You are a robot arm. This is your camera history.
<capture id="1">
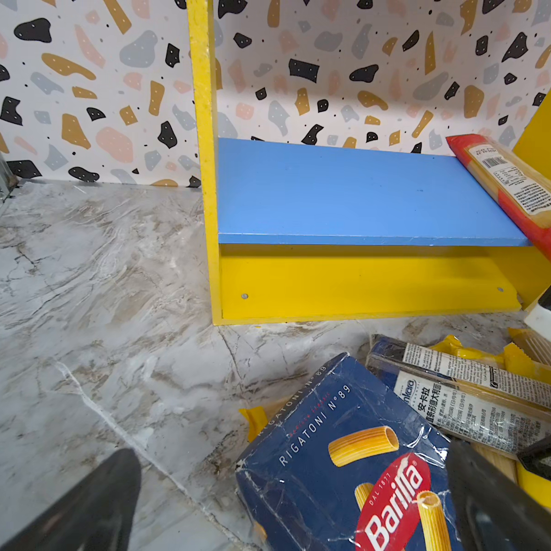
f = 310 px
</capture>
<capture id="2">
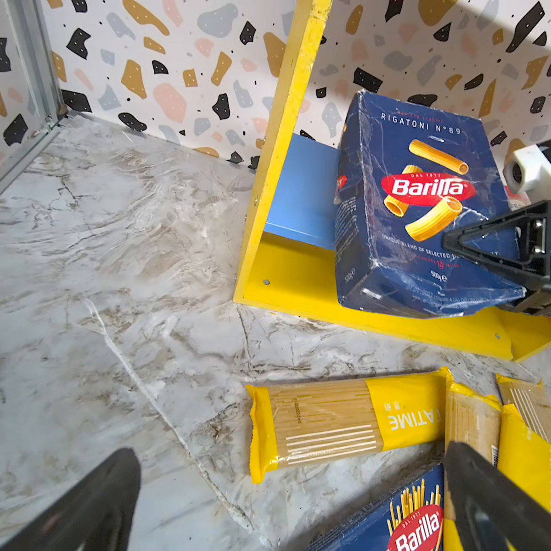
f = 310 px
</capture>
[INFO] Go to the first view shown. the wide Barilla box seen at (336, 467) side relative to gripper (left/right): Right
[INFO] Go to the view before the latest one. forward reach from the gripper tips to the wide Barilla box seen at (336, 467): 9.4 centimetres
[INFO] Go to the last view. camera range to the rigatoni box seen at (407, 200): 28.4 centimetres
